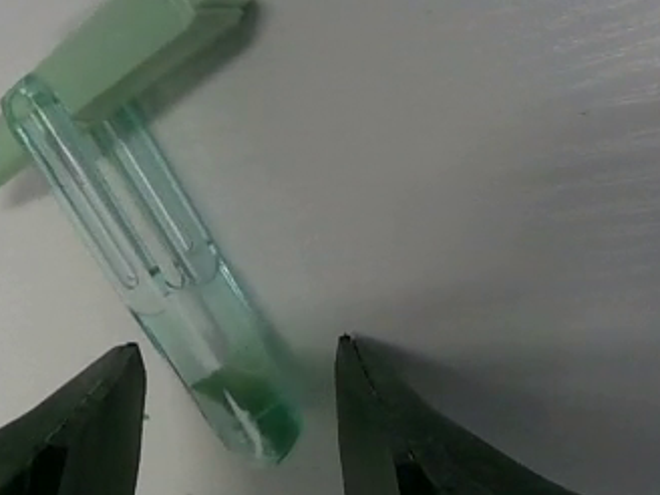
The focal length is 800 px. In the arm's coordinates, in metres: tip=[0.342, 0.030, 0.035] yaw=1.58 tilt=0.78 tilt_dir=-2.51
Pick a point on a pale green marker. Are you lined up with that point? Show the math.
Pale green marker: pixel (73, 123)
Spot straight below the gripper: (245, 354)
Gap right in the picture ≈ -0.028 m
Gap up in the picture ≈ 0.043 m
Picture right, in the arm's axes = (cos(yaw), sin(yaw)) = (cos(1.58), sin(1.58)) = (-0.009, 1.000)
Picture up, in the arm's axes = (-sin(yaw), cos(yaw)) = (-1.000, -0.009)
Move = gap right * picture right + gap up * picture up = -0.028 * (-0.009, 1.000) + 0.043 * (-1.000, -0.009) = (-0.043, -0.028) m
Target = tip + move = (0.342, 0.030) + (-0.043, -0.028) = (0.299, 0.002) m
Distance to move = sqrt((-0.043)^2 + (-0.028)^2) = 0.051 m
Lined up (within 0.02 m)? 0.051 >= 0.02, so no
